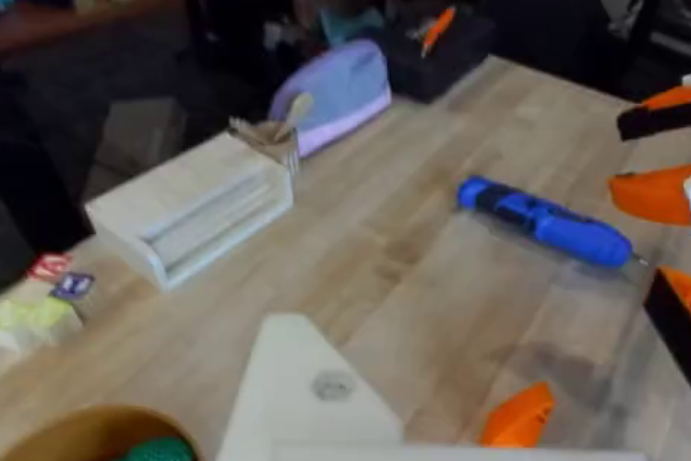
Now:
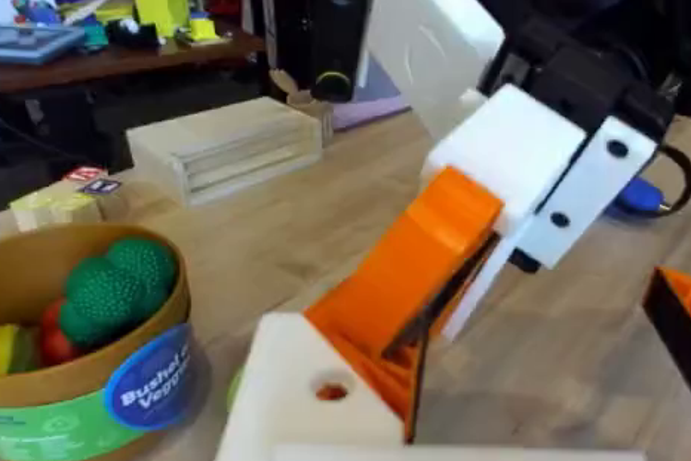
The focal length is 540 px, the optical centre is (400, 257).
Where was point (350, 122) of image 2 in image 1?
[313, 147]
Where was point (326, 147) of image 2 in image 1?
[296, 187]
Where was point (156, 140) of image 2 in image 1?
[119, 218]
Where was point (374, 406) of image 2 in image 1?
on the gripper
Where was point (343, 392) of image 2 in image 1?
on the gripper
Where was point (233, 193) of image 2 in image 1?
[209, 263]
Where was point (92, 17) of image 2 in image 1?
out of view
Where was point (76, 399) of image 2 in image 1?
out of view
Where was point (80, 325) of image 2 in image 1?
out of view
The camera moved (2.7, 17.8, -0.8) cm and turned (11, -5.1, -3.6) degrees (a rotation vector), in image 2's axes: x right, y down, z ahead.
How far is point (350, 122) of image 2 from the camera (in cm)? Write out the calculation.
Same point in image 1: (313, 147)
Lens distortion: small
With the camera's turn undone = (313, 147) rotated by (-11, 5.1, 3.6) degrees = (367, 249)
Shift in y = 249 - 122 = 127 px
Pixels from centre = 249 - 257 = -8 px
Depth = (focal length · move down - pixels from centre · move ahead) / shift = (540 · 17.8 - (-8) · (-0.8)) / 127 = (9612 - 6.4) / 127 = 9605.6 / 127 = 75.6 cm
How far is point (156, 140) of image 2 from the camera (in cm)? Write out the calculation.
Same point in image 1: (119, 218)
Lens distortion: small
With the camera's turn undone = (119, 218) rotated by (-11, 5.1, 3.6) degrees = (177, 306)
Shift in y = 306 - 140 = 166 px
Pixels from centre = 306 - 257 = 49 px
Depth = (focal length · move down - pixels from centre · move ahead) / shift = (540 · 17.8 - 49 · (-0.8)) / 166 = (9612 - (-39.2)) / 166 = 9651.2 / 166 = 58.1 cm
